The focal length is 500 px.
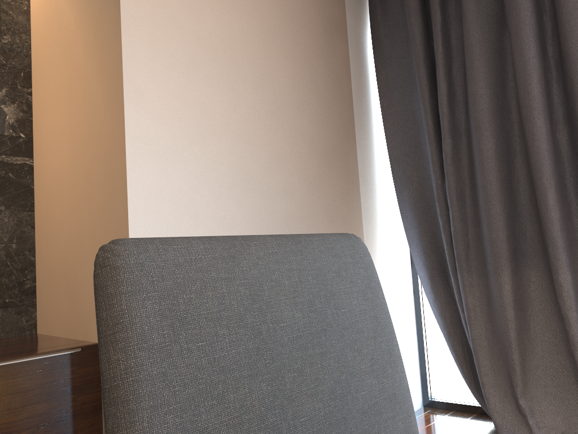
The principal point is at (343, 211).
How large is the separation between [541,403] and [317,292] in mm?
2003

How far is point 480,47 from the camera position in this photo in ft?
8.30

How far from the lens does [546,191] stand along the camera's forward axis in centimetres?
225

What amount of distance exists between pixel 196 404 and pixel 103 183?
61.8 inches

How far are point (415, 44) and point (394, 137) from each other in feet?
1.73

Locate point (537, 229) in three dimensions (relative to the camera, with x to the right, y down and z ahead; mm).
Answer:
(932, 82, 2384)

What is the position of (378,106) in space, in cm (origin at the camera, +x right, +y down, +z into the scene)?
(21, -63, 298)

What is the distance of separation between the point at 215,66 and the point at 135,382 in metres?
1.80

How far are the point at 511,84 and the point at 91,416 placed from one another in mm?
2347

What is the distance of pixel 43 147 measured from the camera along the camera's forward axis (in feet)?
7.34

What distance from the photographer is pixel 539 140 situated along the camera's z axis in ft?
7.50

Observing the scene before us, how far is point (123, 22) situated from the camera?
5.64ft

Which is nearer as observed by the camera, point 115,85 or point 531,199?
point 115,85

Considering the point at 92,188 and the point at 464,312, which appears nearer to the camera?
the point at 92,188

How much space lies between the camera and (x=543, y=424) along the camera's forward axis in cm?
215

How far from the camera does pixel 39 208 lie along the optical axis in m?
2.26

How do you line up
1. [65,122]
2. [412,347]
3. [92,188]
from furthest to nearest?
[412,347] > [65,122] > [92,188]

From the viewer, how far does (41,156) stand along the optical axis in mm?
2256

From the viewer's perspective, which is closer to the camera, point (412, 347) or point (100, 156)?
point (100, 156)

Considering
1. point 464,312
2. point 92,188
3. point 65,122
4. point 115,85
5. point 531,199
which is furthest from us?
point 464,312

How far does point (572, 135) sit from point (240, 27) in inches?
62.9

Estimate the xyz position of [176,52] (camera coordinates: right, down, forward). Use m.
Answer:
(-0.63, -0.60, 1.88)

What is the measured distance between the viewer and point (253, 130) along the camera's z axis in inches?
84.3
